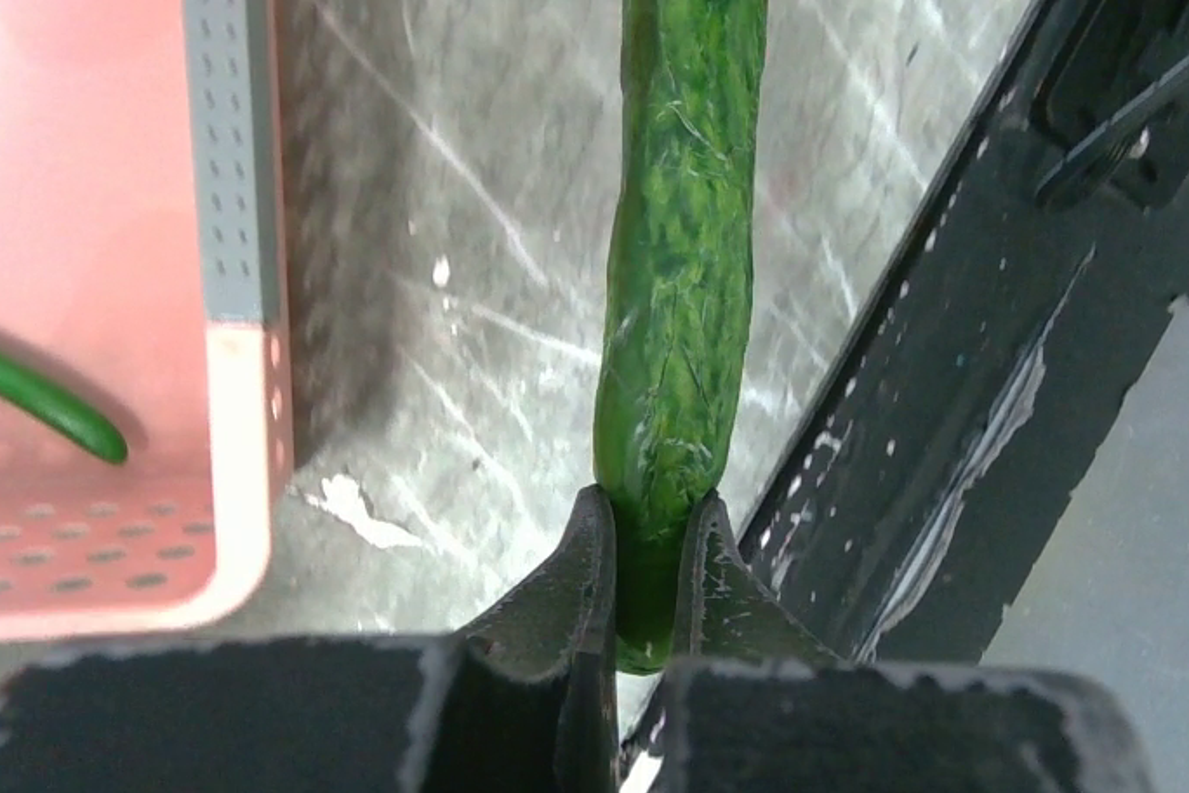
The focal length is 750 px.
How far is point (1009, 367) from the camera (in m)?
0.29
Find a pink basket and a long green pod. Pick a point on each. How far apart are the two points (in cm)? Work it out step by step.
Pink basket: pixel (124, 282), depth ≈ 21.4 cm
Long green pod: pixel (677, 322), depth ≈ 13.2 cm
Offset across the image ≈ 16.4 cm
Depth offset = 21.4 - 13.2 = 8.2 cm
Distance = sqrt(offset across the image^2 + depth offset^2) = sqrt(16.4^2 + 8.2^2) = 18.3 cm
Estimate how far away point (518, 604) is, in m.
0.09
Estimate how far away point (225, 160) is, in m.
0.14
